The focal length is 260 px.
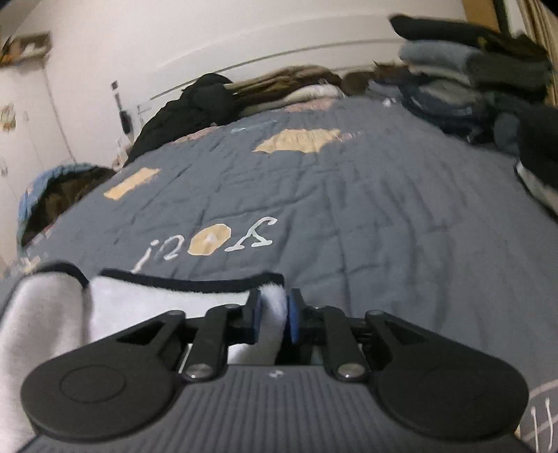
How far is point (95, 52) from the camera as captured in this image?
127.6 centimetres

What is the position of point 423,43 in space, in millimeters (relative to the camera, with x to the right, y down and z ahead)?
(335, -433, 395)

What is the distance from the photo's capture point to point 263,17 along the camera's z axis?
1.153 m

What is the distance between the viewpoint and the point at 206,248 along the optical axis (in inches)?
11.68

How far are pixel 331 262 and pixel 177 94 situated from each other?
168.2 cm

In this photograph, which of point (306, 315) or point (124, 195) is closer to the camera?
point (306, 315)

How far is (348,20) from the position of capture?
1093 millimetres

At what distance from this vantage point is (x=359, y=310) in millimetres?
176

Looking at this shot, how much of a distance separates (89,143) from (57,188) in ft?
3.979

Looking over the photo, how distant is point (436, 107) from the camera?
0.484 metres

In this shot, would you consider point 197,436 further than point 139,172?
No

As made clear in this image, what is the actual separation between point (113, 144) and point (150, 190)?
1.660 m

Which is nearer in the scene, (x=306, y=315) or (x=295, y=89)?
(x=306, y=315)

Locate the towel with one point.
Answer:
(146, 307)

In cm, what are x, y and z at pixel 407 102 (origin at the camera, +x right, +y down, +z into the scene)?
(40.4, -40.2, 64.5)

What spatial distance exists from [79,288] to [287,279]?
20.1 centimetres

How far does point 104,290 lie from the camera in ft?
0.613

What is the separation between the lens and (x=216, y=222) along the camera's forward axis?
34.7 centimetres
